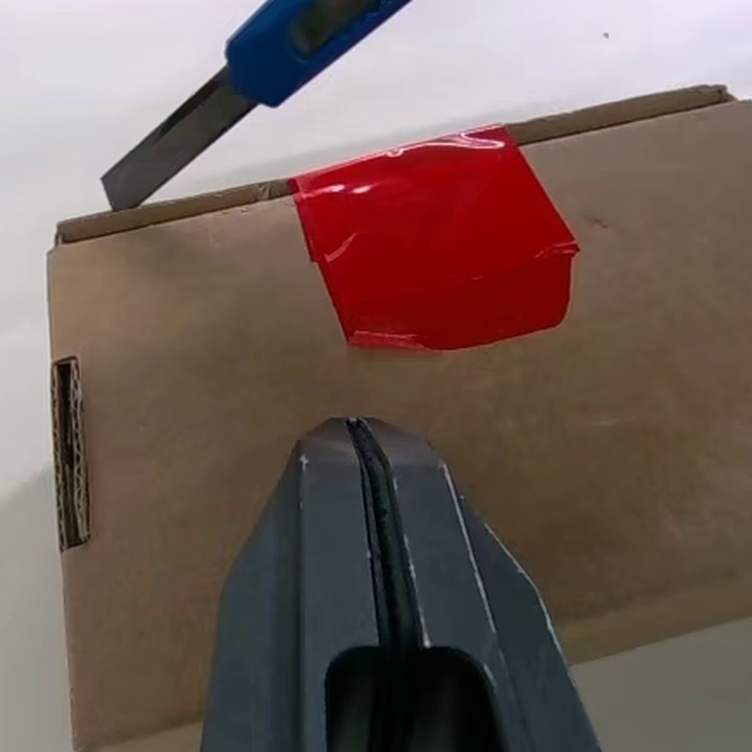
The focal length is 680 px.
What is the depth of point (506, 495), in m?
0.100
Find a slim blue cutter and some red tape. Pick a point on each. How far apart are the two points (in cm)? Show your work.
Slim blue cutter: at (273, 62), depth: about 11.8 cm
Red tape: at (438, 238), depth: about 12.0 cm
Difference across the image: about 4.2 cm
Depth difference = 12.0 - 11.8 = 0.2 cm
Straight-line distance = sqrt(difference across the image^2 + depth difference^2) = sqrt(4.2^2 + 0.2^2) = 4.2 cm
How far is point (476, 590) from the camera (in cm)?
6.2
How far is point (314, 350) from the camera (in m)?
0.116
